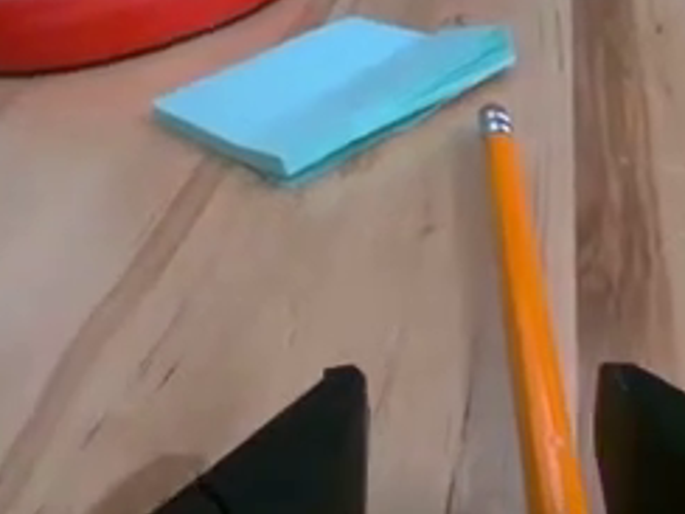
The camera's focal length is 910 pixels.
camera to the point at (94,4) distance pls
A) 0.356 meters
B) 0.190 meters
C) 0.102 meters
A

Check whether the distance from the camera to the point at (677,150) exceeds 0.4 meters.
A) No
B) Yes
A

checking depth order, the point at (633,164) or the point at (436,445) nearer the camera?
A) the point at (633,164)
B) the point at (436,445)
B

